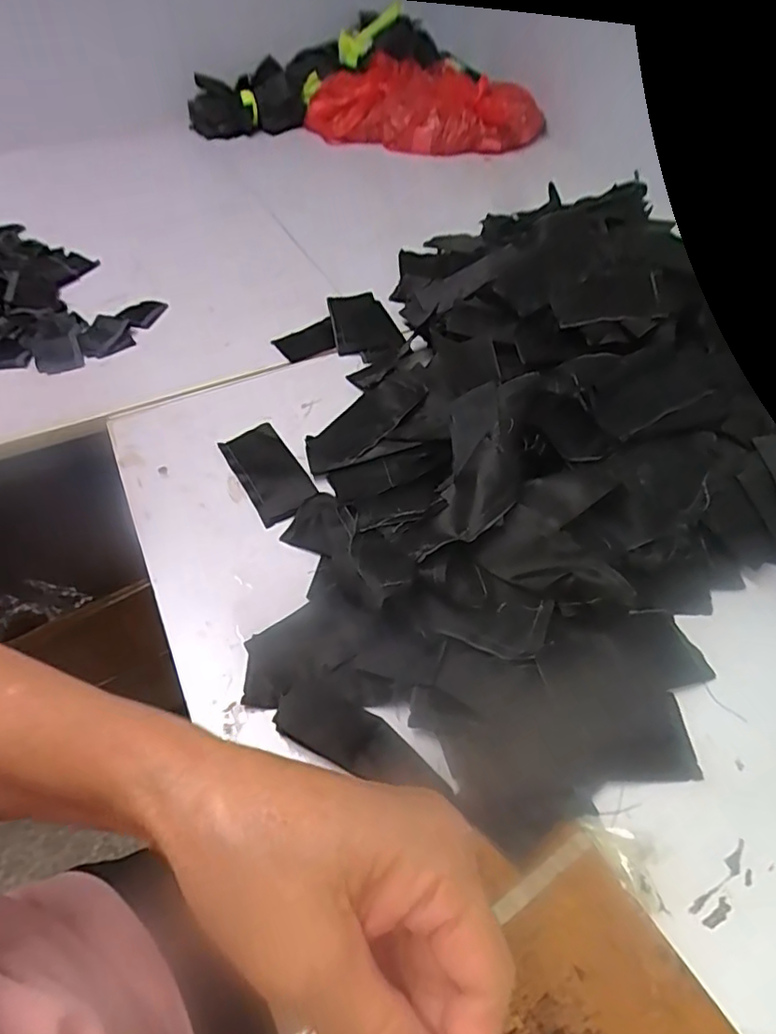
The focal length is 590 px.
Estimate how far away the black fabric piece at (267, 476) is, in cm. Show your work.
Opposite edges: (245, 432), (294, 514)
True size ≈ 8.6 cm
Size in the image = √((294 − 245)² + (514 − 432)²) = 96 px
Depth = focal length × true size ÷ size in the image = 590 × 8.6 ÷ 96 = 52.9 cm
